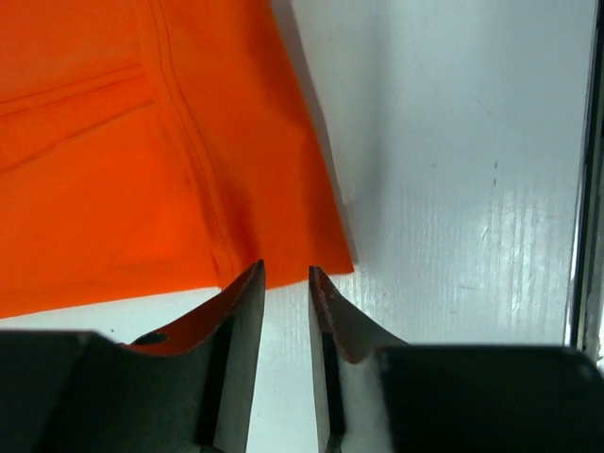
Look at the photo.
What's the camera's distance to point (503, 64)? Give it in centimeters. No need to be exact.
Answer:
Around 16 cm.
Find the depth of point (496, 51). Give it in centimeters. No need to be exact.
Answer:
Around 16 cm.
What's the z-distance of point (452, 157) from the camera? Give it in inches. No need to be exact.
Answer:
Around 7 in.
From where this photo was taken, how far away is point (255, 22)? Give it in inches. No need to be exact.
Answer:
Around 7 in.
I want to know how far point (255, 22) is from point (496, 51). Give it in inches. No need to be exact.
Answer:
Around 4 in.
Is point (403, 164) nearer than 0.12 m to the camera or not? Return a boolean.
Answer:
False
